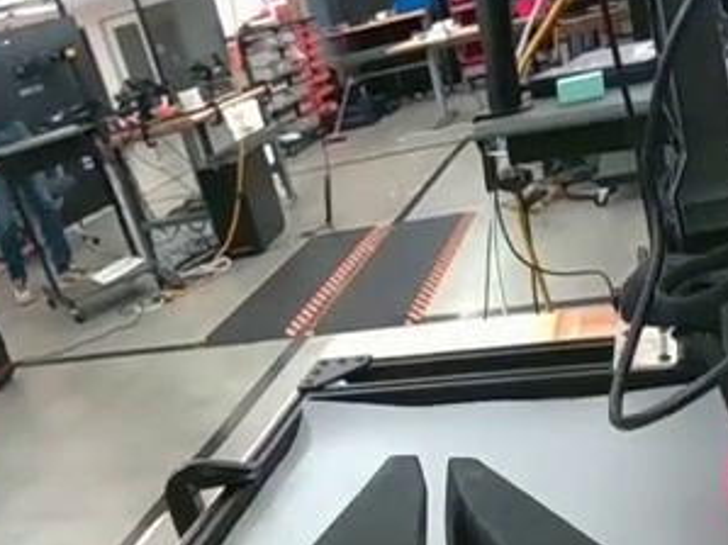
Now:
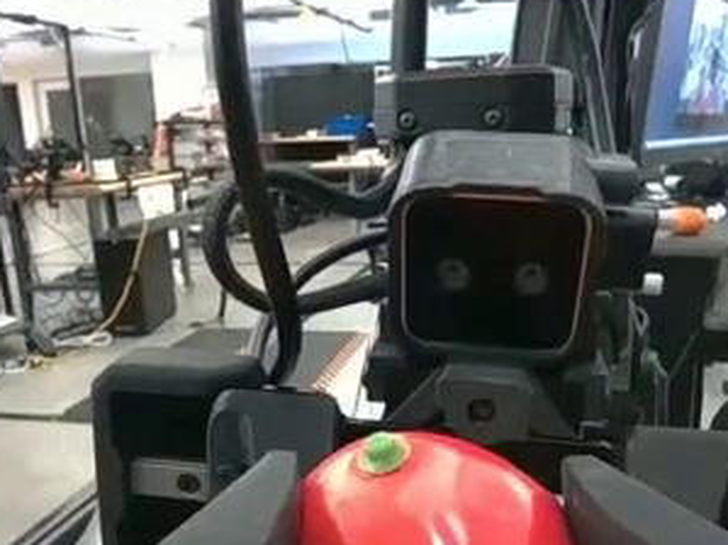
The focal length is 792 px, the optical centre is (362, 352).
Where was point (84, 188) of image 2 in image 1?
[176, 122]
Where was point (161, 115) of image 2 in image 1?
[230, 30]
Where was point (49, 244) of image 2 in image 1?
[153, 181]
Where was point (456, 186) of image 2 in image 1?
moved
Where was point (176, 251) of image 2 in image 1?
[273, 165]
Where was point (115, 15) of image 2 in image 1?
out of view
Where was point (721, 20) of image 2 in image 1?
out of view
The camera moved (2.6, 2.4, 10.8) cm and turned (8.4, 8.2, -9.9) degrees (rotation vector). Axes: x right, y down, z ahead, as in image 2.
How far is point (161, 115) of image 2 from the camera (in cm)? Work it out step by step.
Match in image 1: (230, 30)
Lens distortion: small
Corrected for the turn = (230, 30) rotated by (-8.4, -8.2, 9.9) degrees = (167, 124)
Shift in y = 124 - 115 = 9 px, too small to triangulate
Depth: about 520.7 cm
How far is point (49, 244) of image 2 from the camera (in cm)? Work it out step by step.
Match in image 1: (153, 181)
Lens distortion: small
Corrected for the turn = (153, 181) rotated by (-8.4, -8.2, 9.9) degrees = (57, 250)
Shift in x = 57 - 49 = 8 px, too small to triangulate
Depth: about 465.9 cm
